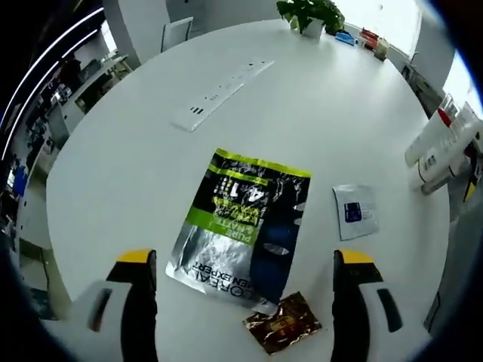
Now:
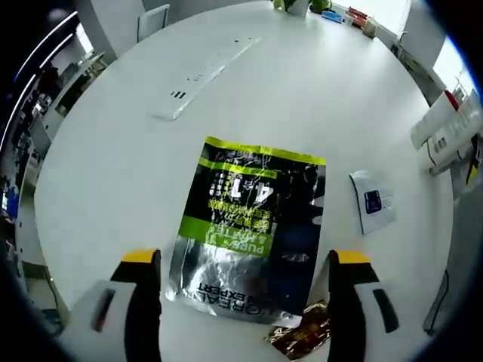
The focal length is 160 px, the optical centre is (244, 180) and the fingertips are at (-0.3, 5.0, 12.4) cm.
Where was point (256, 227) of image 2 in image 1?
[246, 221]
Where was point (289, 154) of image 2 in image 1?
[280, 167]
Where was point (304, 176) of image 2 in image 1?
[295, 185]
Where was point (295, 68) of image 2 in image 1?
[303, 91]
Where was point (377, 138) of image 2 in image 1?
[370, 156]
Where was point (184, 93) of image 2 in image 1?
[202, 109]
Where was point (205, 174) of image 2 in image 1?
[212, 177]
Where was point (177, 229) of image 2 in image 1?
[184, 218]
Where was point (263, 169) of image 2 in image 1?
[257, 177]
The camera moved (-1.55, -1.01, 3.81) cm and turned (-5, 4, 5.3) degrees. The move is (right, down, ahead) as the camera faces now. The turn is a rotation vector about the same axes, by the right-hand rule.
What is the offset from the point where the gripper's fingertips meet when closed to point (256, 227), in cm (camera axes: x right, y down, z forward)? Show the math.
In image 1: (246, 221)
Lens distortion: small
Corrected for the turn = (246, 221) rotated by (5, -4, -5.3) degrees = (238, 207)
Parallax in y = 207 - 227 = -20 px
Pixels from centre = 207 - 180 = 27 px
Depth = (focal length × move down - pixels from centre × move ahead) / parallax = (160 × (-1.01) - 27 × 3.81) / (-20) = (-161.6 - 102.87) / (-20) = -264.47 / (-20) = 13.2 cm
Right of the camera = (x - centre x) × depth / focal length = (256 - 244) × 13.2 / 160 = 1.0 cm
Down from the camera = (y - centre y) × depth / focal length = (227 - 180) × 13.2 / 160 = 3.9 cm
From the fingertips = (right, down, depth) - fingertips = (1.0, 3.9, 13.2) - (-0.3, 5.0, 12.4) = (1.3, -1.1, 0.8) cm
Between the fingers? maybe
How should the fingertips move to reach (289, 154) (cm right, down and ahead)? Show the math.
In image 1: (280, 167)
Lens distortion: small
Corrected for the turn = (280, 167) rotated by (5, -4, -5.3) degrees = (267, 150)
Parallax in x = 267 - 289 = -22 px
Pixels from centre = 267 - 244 = 23 px
Depth = (focal length × move right - pixels from centre × move ahead) / parallax = (160 × (-1.55) - 23 × 3.81) / (-22) = (-248 - 87.63) / (-22) = -335.63 / (-22) = 15.3 cm
Right of the camera ≈ 4.5 cm
Down from the camera ≈ -2.6 cm
From the fingertips = (right, down, depth) - fingertips = (4.5, -2.6, 15.3) - (-0.3, 5.0, 12.4) = (4.8, -7.6, 2.9) cm
Between the fingers? no
